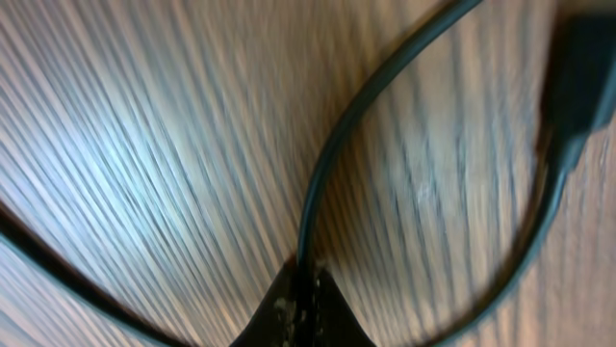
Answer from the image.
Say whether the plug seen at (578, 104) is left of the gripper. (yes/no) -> no
